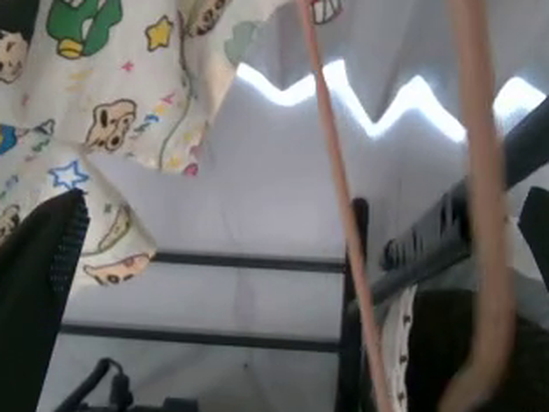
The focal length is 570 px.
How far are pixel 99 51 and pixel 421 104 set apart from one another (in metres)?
0.89

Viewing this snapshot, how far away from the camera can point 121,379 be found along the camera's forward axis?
0.95 meters

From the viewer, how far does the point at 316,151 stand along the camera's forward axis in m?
1.11

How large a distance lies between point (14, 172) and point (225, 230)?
0.77 m

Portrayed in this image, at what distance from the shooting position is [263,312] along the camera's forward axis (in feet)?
3.42

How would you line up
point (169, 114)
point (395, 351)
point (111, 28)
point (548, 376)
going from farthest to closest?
point (548, 376), point (395, 351), point (169, 114), point (111, 28)

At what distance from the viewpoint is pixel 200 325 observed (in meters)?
1.04

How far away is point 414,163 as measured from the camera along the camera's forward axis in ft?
3.61

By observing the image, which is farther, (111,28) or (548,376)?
(548,376)

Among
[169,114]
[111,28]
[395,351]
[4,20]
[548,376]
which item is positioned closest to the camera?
[4,20]

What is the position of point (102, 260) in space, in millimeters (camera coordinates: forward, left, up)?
(423, 130, -41)

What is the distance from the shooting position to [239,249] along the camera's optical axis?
1072 mm

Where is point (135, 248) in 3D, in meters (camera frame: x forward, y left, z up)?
(0.441, 0.109, -0.033)

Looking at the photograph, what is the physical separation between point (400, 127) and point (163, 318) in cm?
58.4

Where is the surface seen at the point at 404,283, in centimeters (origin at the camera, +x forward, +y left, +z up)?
(54.4, -12.2, -7.4)

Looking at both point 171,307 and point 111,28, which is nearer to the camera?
point 111,28

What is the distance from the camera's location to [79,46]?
309 millimetres

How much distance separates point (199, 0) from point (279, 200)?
0.72 metres

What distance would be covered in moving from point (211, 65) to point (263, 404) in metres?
0.75

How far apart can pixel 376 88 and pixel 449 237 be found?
791mm

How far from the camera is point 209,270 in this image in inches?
41.78

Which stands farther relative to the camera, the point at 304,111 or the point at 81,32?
the point at 304,111

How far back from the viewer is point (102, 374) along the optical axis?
38.95 inches
